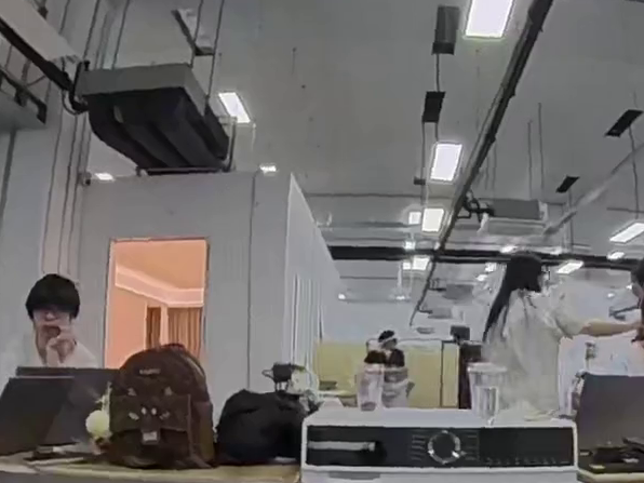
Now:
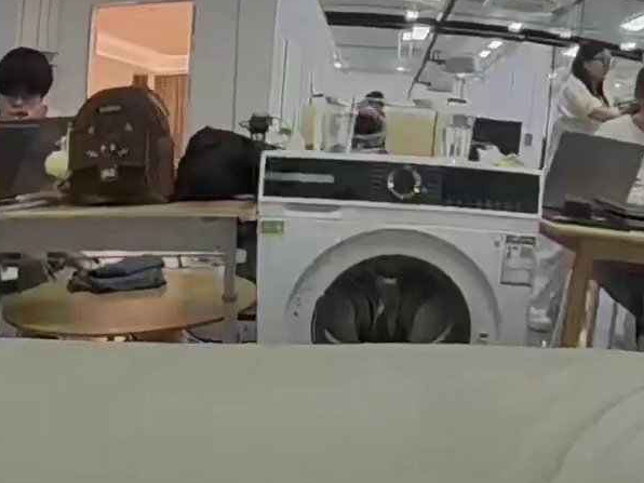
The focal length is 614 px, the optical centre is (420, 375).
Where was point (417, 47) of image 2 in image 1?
[417, 276]
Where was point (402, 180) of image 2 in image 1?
[441, 445]
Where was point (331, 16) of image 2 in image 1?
[335, 250]
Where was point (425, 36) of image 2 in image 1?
[424, 265]
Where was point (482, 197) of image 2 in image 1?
[519, 454]
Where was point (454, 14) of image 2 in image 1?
[450, 243]
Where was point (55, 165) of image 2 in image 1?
[96, 425]
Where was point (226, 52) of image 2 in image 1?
[239, 287]
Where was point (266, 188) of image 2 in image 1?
[308, 457]
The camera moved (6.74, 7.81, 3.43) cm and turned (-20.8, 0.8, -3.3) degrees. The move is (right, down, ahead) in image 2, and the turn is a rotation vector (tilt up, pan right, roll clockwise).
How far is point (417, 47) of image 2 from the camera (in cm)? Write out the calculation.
Match in image 1: (417, 276)
Lens distortion: too large to triangulate
Depth by eye ≈ 709.3 cm
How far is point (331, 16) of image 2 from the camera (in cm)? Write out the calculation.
Match in image 1: (335, 250)
Lens distortion: too large to triangulate
Depth by eye ≈ 681.7 cm
